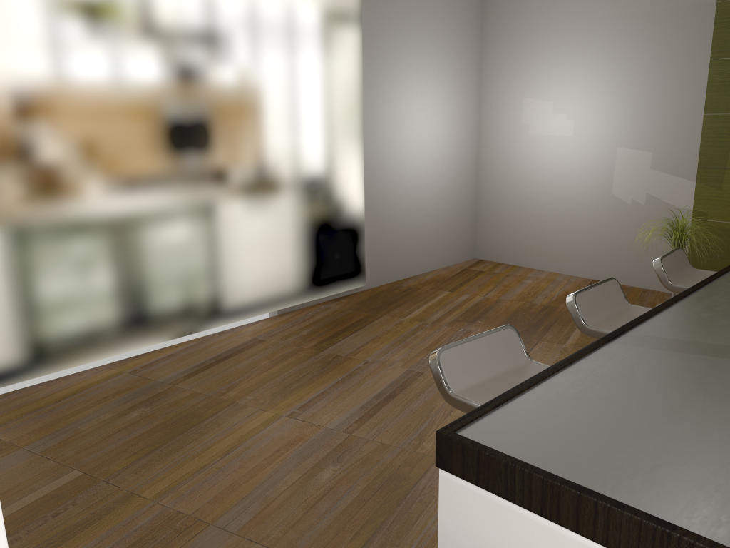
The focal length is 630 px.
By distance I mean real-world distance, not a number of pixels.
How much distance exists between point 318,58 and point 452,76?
173cm

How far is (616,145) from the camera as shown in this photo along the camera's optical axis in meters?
5.56

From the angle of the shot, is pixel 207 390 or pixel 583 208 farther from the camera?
pixel 583 208

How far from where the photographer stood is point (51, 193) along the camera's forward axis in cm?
365

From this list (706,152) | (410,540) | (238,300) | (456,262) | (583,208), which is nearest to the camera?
(410,540)

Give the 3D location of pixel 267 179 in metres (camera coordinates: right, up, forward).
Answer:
(-0.73, 0.70, 4.71)

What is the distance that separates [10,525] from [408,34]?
4698 mm

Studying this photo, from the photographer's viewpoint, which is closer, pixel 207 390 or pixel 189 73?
pixel 207 390

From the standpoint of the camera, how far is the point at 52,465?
9.51 feet

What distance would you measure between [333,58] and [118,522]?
3.72 metres

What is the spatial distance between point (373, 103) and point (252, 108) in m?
1.26

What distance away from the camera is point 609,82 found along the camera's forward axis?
5506 millimetres

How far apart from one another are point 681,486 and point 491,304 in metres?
4.55

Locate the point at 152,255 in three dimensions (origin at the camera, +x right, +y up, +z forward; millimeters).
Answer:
(-1396, 120, 4161)

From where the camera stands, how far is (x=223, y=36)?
426 cm

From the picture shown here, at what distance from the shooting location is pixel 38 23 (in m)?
3.46

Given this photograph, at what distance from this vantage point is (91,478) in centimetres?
279

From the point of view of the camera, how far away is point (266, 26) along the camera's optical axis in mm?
4489

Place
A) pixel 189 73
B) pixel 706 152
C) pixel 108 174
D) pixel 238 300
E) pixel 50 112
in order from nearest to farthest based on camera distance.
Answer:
pixel 50 112
pixel 108 174
pixel 189 73
pixel 238 300
pixel 706 152

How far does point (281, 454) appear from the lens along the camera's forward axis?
2962 millimetres

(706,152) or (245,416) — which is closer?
(245,416)

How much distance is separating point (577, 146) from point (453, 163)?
1.18 metres

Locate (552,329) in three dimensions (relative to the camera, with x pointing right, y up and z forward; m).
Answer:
(1.36, -0.40, 4.61)
